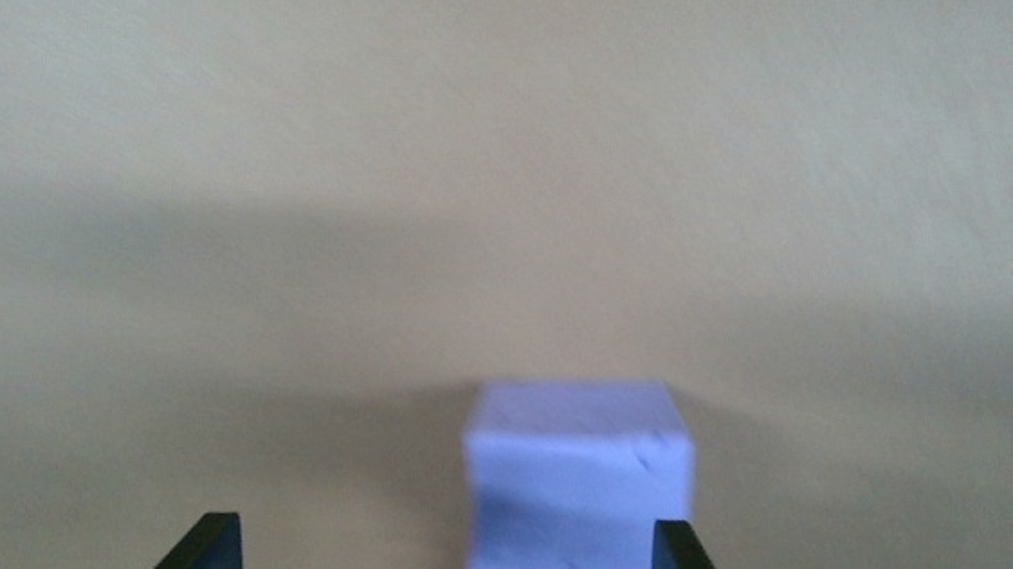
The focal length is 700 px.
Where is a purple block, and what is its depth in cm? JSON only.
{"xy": [577, 463], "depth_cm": 18.8}
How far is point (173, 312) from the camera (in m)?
0.26
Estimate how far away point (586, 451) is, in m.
0.19
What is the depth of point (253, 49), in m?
0.24
